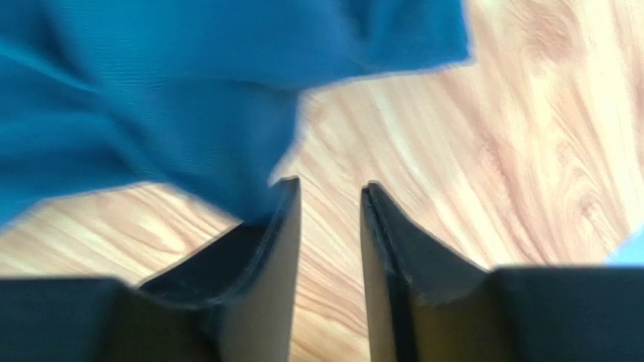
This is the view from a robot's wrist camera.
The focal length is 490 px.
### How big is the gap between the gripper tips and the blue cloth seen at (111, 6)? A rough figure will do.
~3 in

